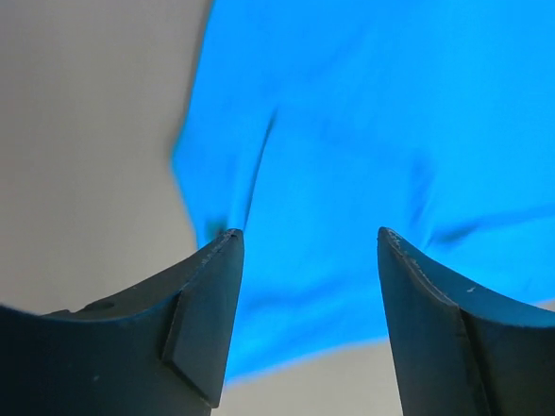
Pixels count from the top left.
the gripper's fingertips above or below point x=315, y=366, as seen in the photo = above
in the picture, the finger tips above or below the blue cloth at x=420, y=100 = below
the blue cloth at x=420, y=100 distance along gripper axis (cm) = 19.7
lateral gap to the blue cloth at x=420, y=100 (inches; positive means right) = 3.9
